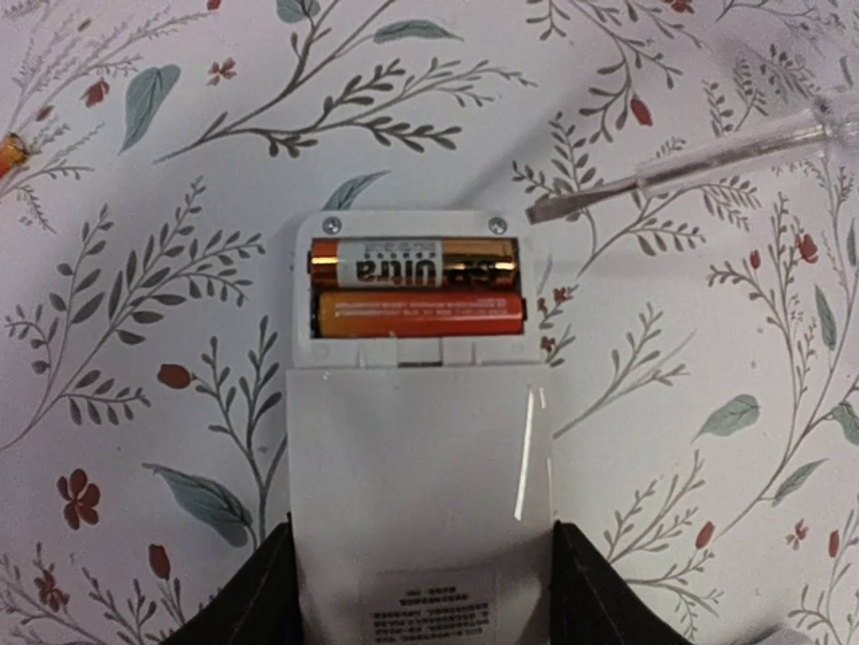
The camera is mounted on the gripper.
- Before grasping the orange battery located at (346, 315), should you move the gripper right?
- No.
- How much should the hand move up or down, in its own frame, to line up with the white casing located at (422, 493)?
- Up: 0.8 in.
- how much up/down does the arm need to go, in the gripper's frame, to face the orange battery located at (346, 315) straight on
- Up: 1.9 in.
- Along the gripper's pointing direction, would the orange battery located at (346, 315) lie beyond a 0.3 in advance?
- Yes.
